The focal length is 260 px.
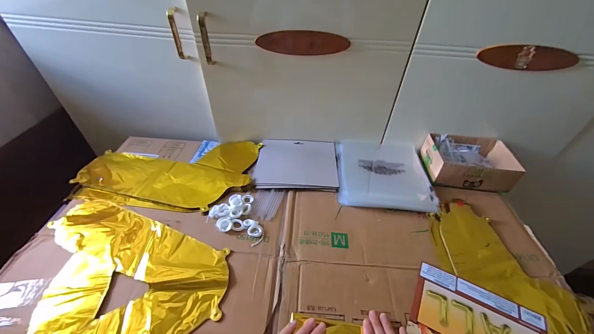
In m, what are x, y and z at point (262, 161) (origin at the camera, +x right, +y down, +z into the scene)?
(-0.089, -0.015, 0.656)

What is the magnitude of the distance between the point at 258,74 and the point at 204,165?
278mm

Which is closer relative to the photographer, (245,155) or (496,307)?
(496,307)

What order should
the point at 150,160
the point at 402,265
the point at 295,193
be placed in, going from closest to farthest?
the point at 402,265
the point at 295,193
the point at 150,160

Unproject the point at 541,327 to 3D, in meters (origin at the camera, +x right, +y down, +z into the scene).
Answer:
(0.386, 0.254, 0.405)

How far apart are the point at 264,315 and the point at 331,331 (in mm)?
107

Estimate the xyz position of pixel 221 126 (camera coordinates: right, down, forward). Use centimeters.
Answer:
(-20.8, -11.3, 70.7)

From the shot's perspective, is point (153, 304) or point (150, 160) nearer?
point (153, 304)

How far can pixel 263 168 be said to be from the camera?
0.635 m

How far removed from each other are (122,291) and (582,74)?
3.413 feet

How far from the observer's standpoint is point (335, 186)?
23.92 inches

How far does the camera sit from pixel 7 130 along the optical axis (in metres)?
0.942

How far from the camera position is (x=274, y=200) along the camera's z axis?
57.8cm

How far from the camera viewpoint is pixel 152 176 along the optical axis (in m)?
0.617

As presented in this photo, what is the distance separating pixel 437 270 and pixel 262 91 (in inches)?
23.02

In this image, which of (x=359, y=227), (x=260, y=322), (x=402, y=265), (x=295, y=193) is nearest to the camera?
(x=260, y=322)

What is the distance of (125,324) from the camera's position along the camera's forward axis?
1.272 ft

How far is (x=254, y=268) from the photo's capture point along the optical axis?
462 millimetres

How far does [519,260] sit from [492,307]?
0.138 metres

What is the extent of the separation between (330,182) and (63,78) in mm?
825

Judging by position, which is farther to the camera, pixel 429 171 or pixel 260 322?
pixel 429 171

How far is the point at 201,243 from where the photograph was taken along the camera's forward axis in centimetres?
49.2

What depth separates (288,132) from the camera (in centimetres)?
78.1
